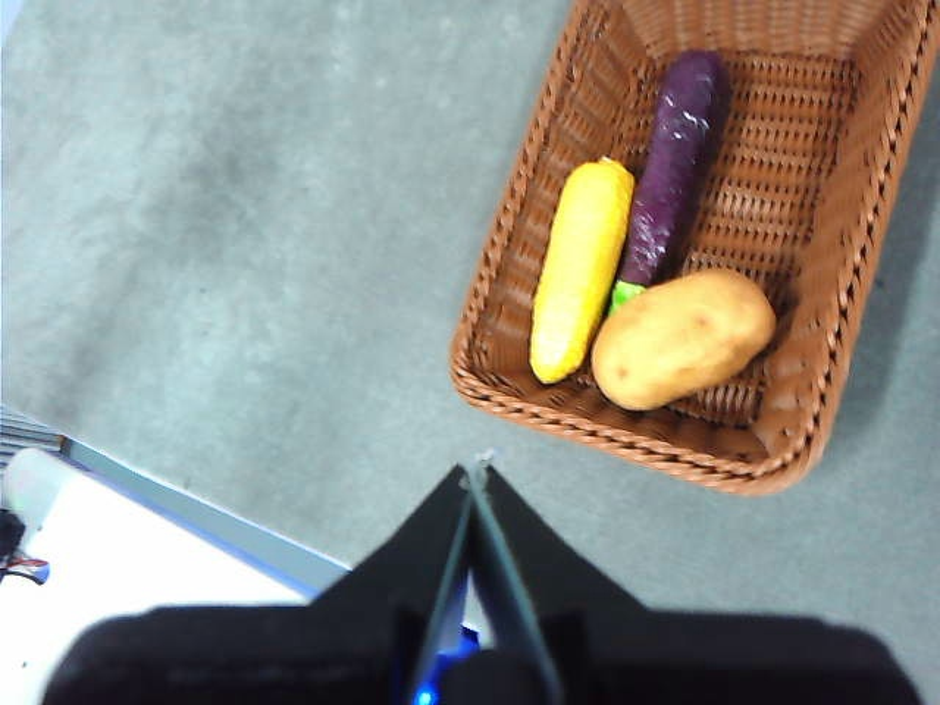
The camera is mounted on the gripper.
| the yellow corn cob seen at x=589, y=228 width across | 4 cm. |
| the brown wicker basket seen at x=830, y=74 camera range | 39 cm. |
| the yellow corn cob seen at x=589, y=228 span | 13 cm. |
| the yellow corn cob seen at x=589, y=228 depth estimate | 37 cm. |
